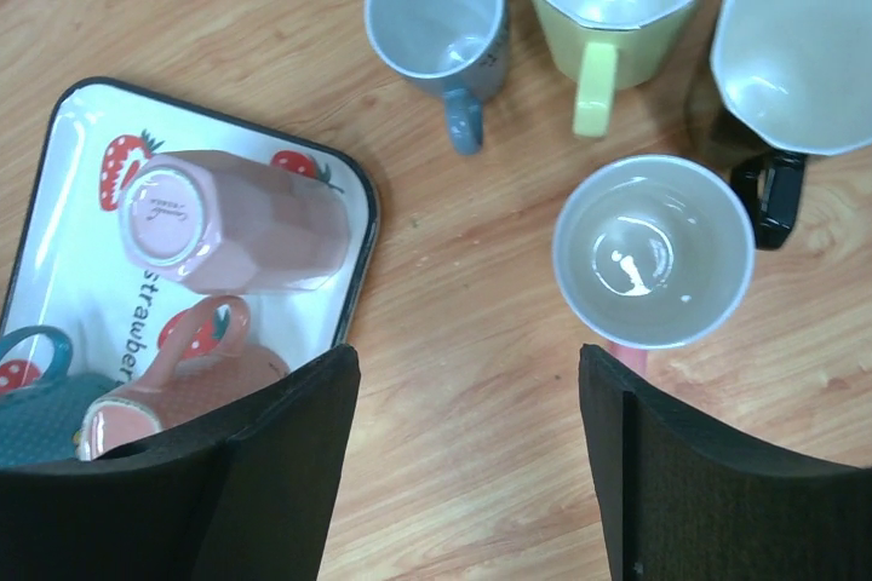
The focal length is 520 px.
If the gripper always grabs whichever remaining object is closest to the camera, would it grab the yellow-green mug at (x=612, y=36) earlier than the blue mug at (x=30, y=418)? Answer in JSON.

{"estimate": "yes"}

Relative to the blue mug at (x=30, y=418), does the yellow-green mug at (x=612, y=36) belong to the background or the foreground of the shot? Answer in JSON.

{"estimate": "the foreground"}

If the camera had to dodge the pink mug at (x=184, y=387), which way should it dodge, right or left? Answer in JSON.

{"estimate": "right"}

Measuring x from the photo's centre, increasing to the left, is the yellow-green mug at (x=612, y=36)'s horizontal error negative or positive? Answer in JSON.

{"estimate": "negative"}

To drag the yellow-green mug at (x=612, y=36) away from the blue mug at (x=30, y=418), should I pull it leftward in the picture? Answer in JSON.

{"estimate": "no"}

